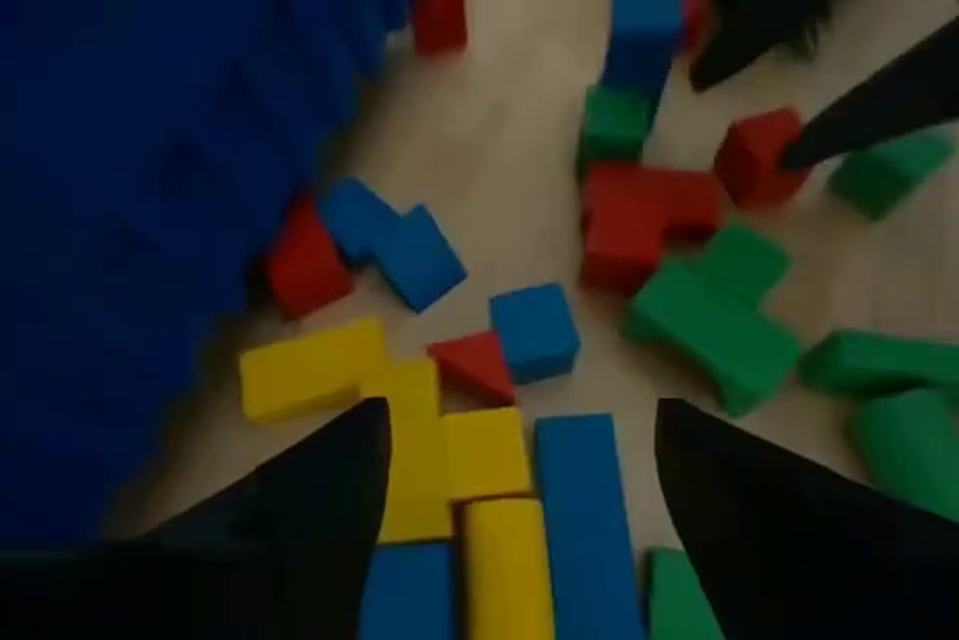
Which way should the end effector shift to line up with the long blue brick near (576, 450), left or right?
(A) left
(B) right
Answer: (B)
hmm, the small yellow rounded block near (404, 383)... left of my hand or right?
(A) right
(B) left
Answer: (B)
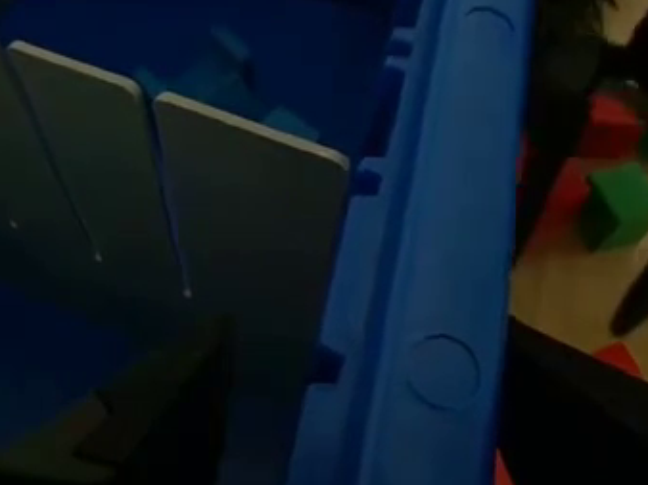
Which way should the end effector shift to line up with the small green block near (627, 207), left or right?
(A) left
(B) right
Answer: (B)
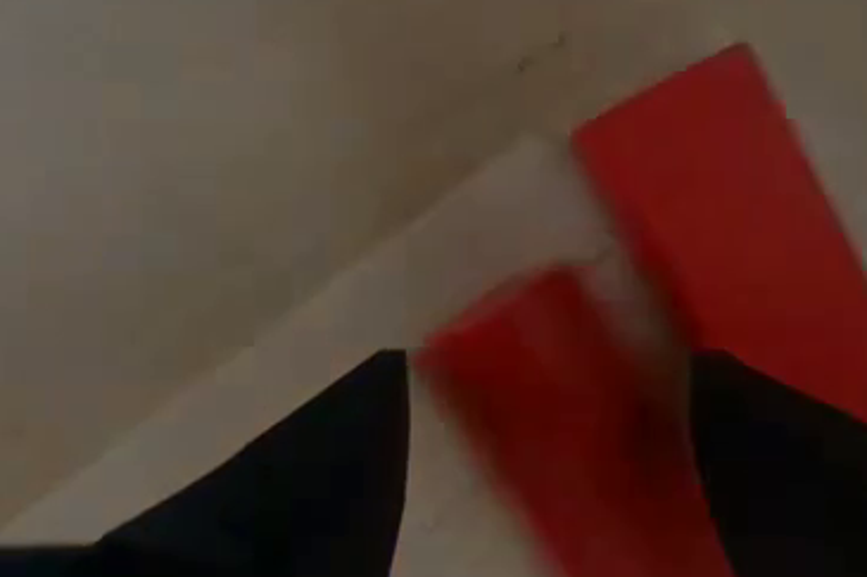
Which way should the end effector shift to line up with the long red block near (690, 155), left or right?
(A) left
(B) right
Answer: (B)
